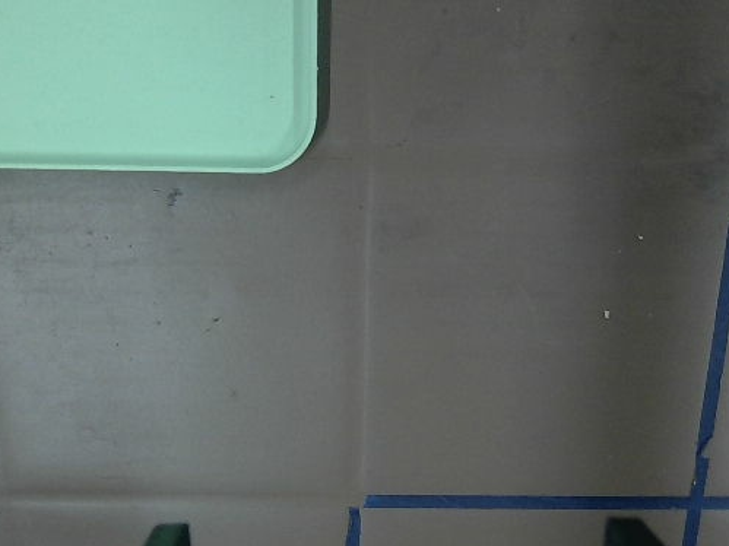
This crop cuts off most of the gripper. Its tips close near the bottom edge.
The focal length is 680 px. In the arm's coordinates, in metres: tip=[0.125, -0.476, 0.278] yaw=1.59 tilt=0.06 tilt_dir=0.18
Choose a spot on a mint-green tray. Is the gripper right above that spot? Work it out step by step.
Mint-green tray: at (27, 54)
Going straight down, the gripper lands at: (361, 314)
Error right in the picture: about -0.192 m
Error up in the picture: about 0.163 m
Picture right, in the arm's axes = (cos(yaw), sin(yaw)) = (cos(1.59), sin(1.59)) = (-0.019, 1.000)
Picture up, in the arm's axes = (-sin(yaw), cos(yaw)) = (-1.000, -0.019)
Move = error right * picture right + error up * picture up = -0.192 * (-0.019, 1.000) + 0.163 * (-1.000, -0.019) = (-0.159, -0.195) m
Target = tip + move = (0.125, -0.476) + (-0.159, -0.195) = (-0.034, -0.671) m
Distance to move = sqrt((-0.159)^2 + (-0.195)^2) = 0.252 m
Lined up (within 0.02 m)? 0.252 >= 0.02, so no
